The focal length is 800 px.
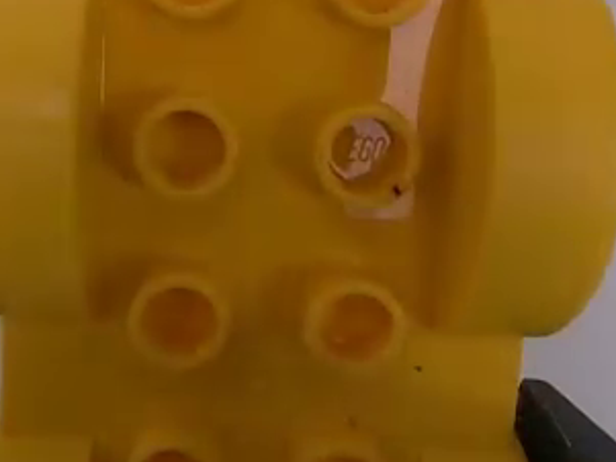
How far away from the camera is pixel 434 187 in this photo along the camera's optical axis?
7.5cm

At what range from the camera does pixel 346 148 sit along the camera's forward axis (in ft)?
0.240

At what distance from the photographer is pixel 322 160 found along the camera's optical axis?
2.77 inches

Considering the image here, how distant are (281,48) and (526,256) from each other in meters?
0.028

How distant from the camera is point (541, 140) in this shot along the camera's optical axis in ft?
0.213

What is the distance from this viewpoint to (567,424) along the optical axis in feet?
0.269

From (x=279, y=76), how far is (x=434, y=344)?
0.030 metres

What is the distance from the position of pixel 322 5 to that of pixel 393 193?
0.018 m

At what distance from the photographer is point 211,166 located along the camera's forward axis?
0.234 ft

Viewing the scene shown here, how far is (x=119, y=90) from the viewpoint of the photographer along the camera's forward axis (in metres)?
0.070

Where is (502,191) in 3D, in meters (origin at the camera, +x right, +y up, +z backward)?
(0.015, 0.003, -0.066)

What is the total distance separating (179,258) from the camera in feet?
0.246

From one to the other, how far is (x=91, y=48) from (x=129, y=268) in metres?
0.021

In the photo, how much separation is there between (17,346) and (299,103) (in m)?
0.036

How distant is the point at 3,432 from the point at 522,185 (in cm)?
5.4

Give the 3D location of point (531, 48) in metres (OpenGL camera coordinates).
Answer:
(0.018, 0.015, -0.066)

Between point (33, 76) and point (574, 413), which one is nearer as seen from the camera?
point (33, 76)

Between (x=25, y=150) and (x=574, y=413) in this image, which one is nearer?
(x=25, y=150)

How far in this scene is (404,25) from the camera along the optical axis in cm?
7.2

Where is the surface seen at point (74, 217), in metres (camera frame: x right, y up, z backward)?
(-0.019, 0.001, -0.065)
